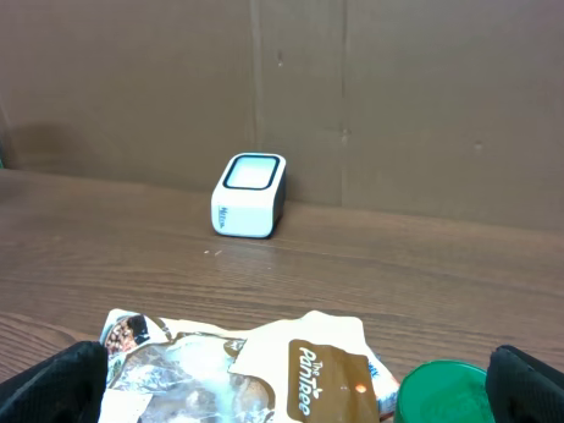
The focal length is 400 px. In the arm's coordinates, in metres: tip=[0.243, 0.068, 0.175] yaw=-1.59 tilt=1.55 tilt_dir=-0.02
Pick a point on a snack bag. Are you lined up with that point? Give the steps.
Snack bag: at (285, 380)
Going straight down, the gripper lands: below the image
Gap right in the image ≈ -0.013 m
Gap up in the image ≈ 0.130 m
Image right, in the arm's axes = (cos(yaw), sin(yaw)) = (cos(-1.59), sin(-1.59)) = (-0.019, -1.000)
Image up, in the arm's axes = (-sin(yaw), cos(yaw)) = (1.000, -0.019)
Move = gap right · image right + gap up · image up = -0.013 · (-0.019, -1.000) + 0.130 · (1.000, -0.019) = (0.130, 0.011) m
Goal = tip + move = (0.243, 0.068) + (0.130, 0.011) = (0.373, 0.079) m
Length of the move = √(0.130² + 0.011²) = 0.130 m
Lined up (within 0.02 m)? 0.130 ≥ 0.02, so no
